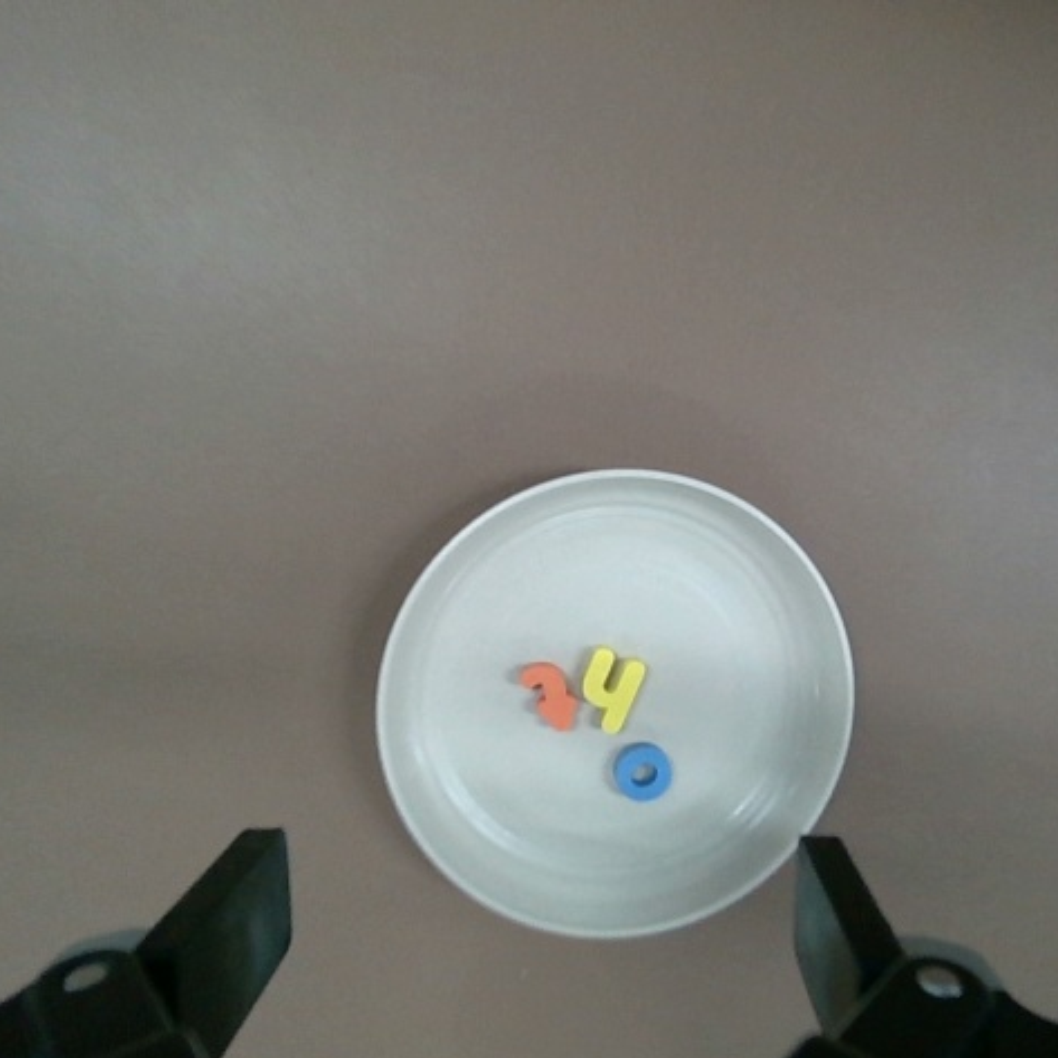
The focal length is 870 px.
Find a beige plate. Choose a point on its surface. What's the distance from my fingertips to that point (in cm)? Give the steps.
Where the fingertips would meet: at (550, 855), depth: about 16.4 cm
Beige plate: at (737, 593), depth: about 37.5 cm
Forward = object depth - fingertip depth = 37.5 - 16.4 = 21.1 cm
Right of the fingertips: about 6.7 cm
Down from the fingertips: about -3.7 cm
Distance = sqrt(forward^2 + right^2 + down^2) = sqrt(21.1^2 + 6.7^2 + (-3.7)^2) = 22.4 cm
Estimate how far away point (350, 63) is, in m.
0.340
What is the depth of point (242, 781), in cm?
36.8
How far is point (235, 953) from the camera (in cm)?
12.7
